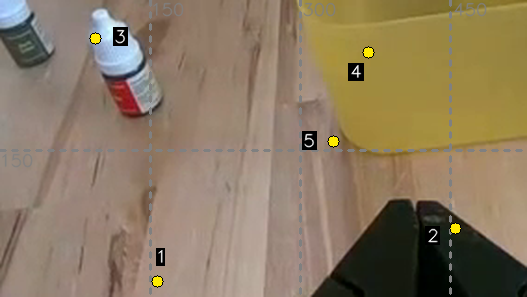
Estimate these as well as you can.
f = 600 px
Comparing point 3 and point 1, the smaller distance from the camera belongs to point 1.
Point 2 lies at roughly 8.8 centimetres from the camera.
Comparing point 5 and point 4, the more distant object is point 5.
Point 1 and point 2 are 14.4 centimetres apart.
